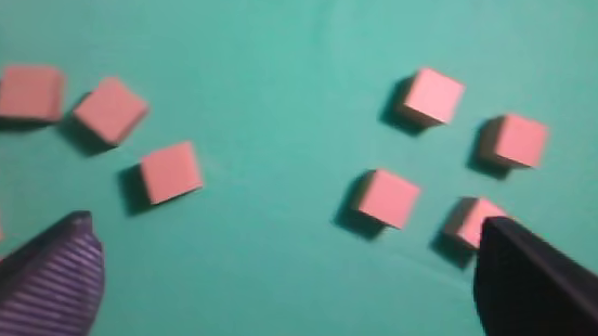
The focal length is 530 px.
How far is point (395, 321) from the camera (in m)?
0.36
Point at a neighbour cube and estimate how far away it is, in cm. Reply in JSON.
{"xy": [389, 197], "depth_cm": 33.7}
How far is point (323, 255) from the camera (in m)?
0.36
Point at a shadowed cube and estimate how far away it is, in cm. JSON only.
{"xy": [434, 94], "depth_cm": 35.4}
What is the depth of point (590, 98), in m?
0.41
